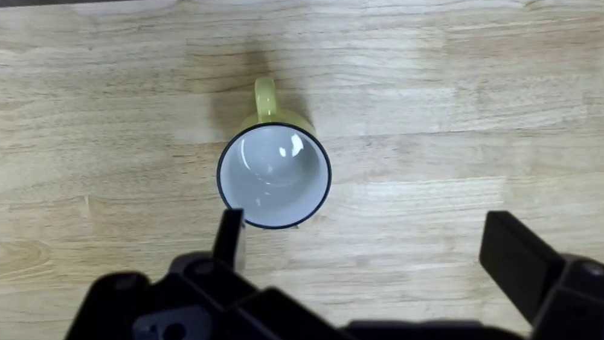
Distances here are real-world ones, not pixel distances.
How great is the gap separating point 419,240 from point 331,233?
98 mm

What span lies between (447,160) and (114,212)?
0.354 meters

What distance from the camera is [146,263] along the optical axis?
489mm

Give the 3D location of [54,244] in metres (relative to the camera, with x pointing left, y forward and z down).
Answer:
(0.272, 0.476, 0.082)

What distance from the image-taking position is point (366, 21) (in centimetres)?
41.0

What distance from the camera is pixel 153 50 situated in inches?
16.19

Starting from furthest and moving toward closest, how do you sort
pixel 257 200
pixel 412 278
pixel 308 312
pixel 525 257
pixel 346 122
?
pixel 412 278
pixel 346 122
pixel 257 200
pixel 525 257
pixel 308 312

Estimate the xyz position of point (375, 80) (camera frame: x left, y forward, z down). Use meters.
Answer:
(-0.071, 0.430, -0.086)

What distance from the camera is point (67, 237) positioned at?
0.474m

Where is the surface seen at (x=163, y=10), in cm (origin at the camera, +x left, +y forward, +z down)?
(12.6, 40.0, -14.5)

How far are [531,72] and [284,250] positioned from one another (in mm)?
306

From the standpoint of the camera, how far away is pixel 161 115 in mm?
433

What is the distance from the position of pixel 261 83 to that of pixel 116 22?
155 mm

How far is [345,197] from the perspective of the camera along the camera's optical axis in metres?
0.472

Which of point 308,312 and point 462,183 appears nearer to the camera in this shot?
point 308,312

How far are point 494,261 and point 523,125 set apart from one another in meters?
0.345

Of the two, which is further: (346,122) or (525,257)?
(346,122)

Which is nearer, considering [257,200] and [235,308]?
[235,308]

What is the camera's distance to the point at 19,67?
1.349 ft

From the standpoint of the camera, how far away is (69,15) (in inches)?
15.66

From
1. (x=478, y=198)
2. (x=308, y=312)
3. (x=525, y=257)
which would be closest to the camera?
(x=308, y=312)

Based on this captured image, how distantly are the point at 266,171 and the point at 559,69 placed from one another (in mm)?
298

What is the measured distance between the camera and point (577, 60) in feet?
1.417
